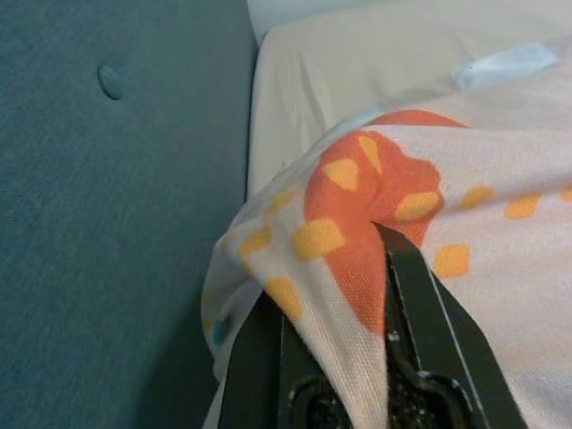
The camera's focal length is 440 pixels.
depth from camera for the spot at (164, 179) approximately 320 millimeters
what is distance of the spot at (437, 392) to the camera approximately 60 millimeters
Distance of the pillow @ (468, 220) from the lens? approximately 111 millimeters
